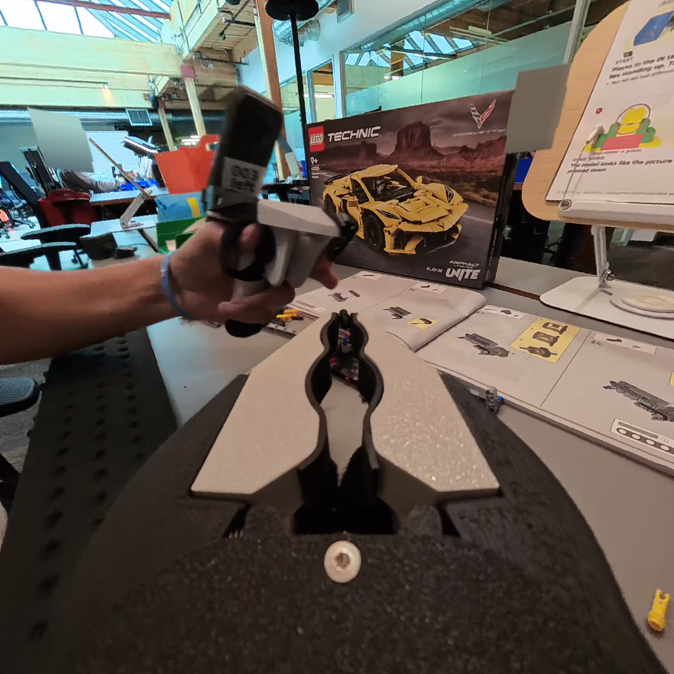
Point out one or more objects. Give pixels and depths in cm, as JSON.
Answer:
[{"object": "printed sheet", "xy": [639, 98], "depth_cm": 33.7}, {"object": "lego box", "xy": [407, 194], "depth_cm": 53.0}, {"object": "open instruction booklet", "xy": [539, 358], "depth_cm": 32.1}]

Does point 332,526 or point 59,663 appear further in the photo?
point 332,526

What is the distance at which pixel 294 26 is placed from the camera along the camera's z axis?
253.8cm

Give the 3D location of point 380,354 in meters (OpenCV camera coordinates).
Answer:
(0.015, 0.006, 0.104)

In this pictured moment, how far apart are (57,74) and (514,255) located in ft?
23.576

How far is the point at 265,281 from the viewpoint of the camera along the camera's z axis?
0.893 feet

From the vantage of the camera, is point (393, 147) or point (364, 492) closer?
point (364, 492)

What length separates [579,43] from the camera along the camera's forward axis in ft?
9.549

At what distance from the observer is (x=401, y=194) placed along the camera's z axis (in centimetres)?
53.9

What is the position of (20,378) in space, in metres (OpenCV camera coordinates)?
(-0.418, 0.056, 0.426)

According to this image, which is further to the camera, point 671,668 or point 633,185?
point 633,185

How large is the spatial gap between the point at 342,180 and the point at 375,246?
0.454 feet

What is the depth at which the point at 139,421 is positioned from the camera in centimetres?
26.2

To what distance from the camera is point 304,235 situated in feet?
0.772

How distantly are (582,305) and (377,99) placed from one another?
5.984 meters

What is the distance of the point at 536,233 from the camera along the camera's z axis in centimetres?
181.5

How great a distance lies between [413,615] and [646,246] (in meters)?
4.127

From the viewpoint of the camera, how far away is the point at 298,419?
0.262 ft
